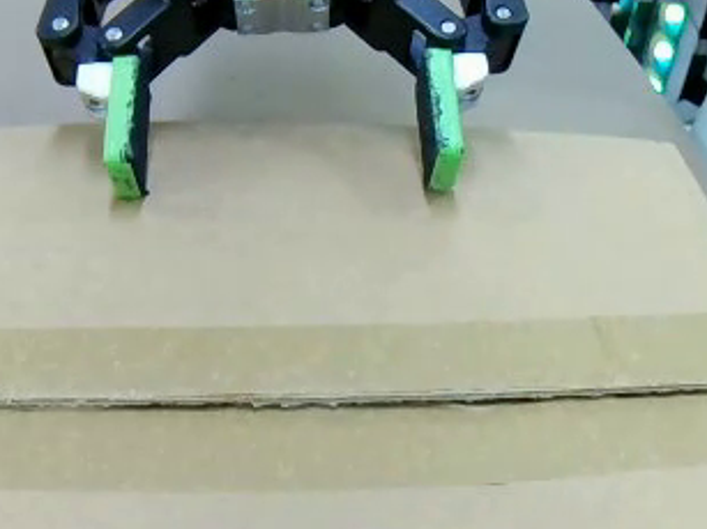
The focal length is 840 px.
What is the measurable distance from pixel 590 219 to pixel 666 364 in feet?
0.197

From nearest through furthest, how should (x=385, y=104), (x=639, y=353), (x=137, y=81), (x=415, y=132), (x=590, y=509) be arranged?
(x=590, y=509)
(x=639, y=353)
(x=137, y=81)
(x=415, y=132)
(x=385, y=104)

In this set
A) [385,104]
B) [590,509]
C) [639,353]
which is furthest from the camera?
[385,104]

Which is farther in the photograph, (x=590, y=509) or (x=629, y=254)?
(x=629, y=254)

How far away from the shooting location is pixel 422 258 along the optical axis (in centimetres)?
22.6

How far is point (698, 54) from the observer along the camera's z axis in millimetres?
2051

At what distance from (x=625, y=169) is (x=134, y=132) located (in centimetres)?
15.7

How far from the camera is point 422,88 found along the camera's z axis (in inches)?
9.79

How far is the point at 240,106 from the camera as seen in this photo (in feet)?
1.624

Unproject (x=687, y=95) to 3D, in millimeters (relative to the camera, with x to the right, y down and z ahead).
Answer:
(878, -473, 2091)

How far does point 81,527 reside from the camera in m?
0.159

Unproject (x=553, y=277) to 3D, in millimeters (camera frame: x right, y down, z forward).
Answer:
(54, 3, 223)

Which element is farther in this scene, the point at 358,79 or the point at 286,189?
the point at 358,79

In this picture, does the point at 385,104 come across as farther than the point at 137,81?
Yes

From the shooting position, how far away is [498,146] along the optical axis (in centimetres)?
27.4

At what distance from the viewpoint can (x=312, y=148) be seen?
0.870ft

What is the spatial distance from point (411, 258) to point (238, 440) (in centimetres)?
7.4

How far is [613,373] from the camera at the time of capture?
197 millimetres

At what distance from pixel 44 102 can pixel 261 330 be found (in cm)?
35.8

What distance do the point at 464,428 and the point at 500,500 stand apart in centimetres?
2.0

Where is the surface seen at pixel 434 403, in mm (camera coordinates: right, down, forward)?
(18, 32, 189)

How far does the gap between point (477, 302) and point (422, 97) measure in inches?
2.79

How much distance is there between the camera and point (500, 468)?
17.6 cm
